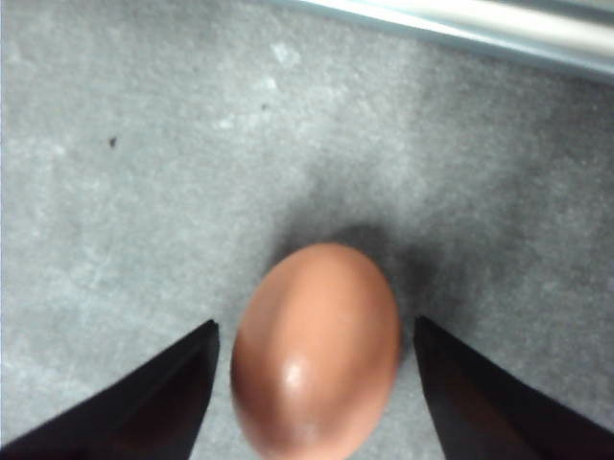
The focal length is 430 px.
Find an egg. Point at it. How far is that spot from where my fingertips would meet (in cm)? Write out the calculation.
Where the fingertips would meet: pixel (318, 332), depth ≈ 12.3 cm
Egg: pixel (314, 364), depth ≈ 10.0 cm
Forward = object depth - fingertip depth = 10.0 - 12.3 = -2.3 cm
Right of the fingertips ≈ -0.1 cm
Down from the fingertips ≈ 0.2 cm
Total distance = √(forward² + right² + down²) = √((-2.3)² + (-0.1)² + 0.2²) = 2.3 cm
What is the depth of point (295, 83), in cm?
14.4
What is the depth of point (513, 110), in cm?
13.1
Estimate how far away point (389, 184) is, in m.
0.136
